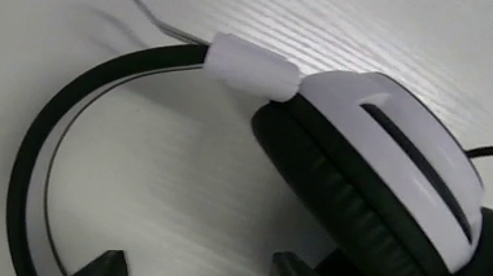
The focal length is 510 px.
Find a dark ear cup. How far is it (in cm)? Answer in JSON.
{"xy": [323, 169], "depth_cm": 16.6}
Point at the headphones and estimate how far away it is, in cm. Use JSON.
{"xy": [439, 263], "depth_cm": 17.0}
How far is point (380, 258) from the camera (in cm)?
17.0
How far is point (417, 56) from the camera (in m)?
0.253
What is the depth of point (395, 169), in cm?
16.2
